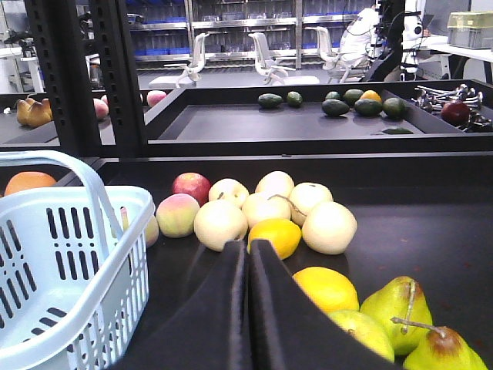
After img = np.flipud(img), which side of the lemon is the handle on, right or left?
left
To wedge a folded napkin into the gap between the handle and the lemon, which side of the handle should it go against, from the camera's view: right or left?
right
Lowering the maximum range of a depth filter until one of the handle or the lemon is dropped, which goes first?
the lemon
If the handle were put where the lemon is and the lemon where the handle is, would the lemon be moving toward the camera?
yes
